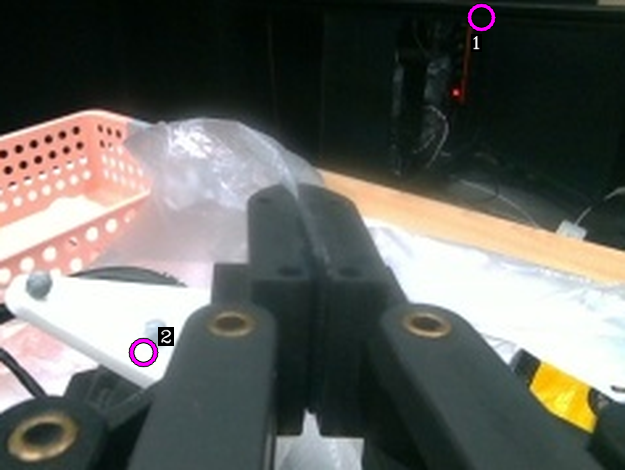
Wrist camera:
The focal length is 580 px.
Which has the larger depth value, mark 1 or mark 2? Mark 1
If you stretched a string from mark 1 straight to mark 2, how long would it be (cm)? 107 cm
